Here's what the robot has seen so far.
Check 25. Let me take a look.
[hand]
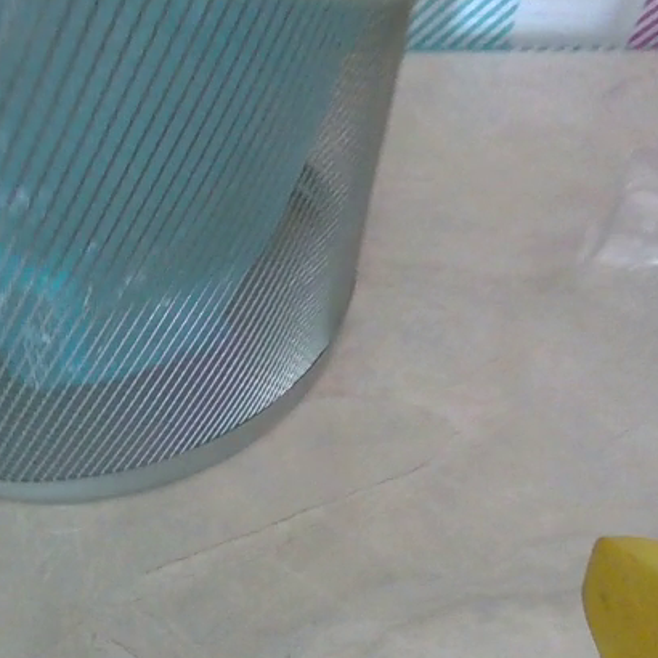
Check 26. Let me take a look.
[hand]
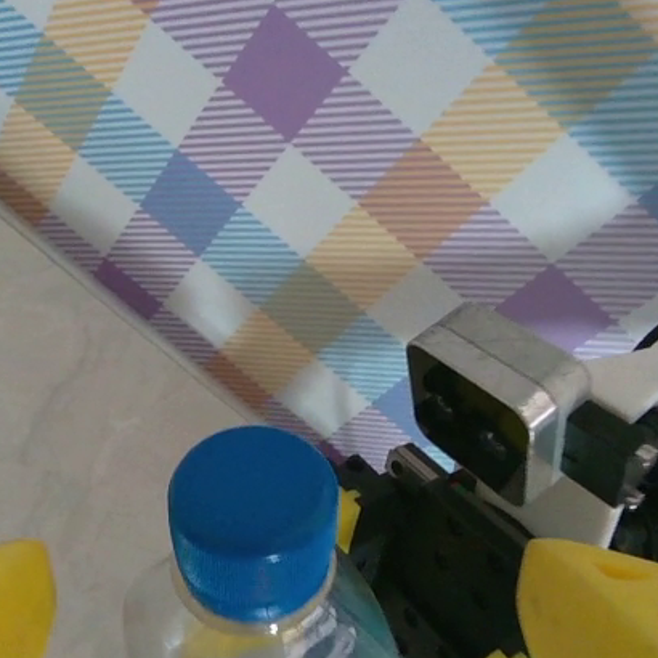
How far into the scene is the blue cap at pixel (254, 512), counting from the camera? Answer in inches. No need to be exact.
4

